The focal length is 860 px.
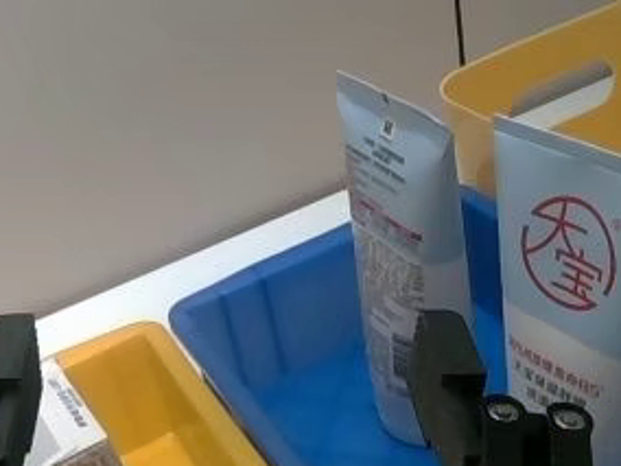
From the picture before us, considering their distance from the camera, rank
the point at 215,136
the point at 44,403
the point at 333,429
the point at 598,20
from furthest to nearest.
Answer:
the point at 215,136
the point at 598,20
the point at 333,429
the point at 44,403

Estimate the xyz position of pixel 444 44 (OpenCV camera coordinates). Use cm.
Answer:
(9.3, -13.3, 63.0)

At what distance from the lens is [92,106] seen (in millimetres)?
503

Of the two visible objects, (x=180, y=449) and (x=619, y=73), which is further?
(x=619, y=73)

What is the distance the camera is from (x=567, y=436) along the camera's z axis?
0.146 metres

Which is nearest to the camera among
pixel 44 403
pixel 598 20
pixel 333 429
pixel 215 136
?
pixel 44 403

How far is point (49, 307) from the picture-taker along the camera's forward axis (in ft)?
1.825

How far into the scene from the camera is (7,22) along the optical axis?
45.2 centimetres

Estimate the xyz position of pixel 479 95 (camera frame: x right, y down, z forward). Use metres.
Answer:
(0.089, -0.074, 0.478)

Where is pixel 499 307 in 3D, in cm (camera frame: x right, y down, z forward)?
(10.0, 4.0, 47.9)

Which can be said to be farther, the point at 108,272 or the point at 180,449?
the point at 108,272

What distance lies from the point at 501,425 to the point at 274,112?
1.474ft

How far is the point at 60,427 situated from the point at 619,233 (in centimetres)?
20.4

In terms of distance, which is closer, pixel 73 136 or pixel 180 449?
pixel 180 449

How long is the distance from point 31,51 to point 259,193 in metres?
0.196

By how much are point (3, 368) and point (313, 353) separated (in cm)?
33.5

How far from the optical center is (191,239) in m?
0.592

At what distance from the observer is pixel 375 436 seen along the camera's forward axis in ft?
1.418

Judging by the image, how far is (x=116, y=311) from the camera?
558mm

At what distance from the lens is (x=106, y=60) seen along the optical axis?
0.494 metres

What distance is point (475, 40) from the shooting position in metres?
0.635

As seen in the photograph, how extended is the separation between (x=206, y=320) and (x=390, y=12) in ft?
0.882

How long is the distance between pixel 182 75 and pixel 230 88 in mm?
36
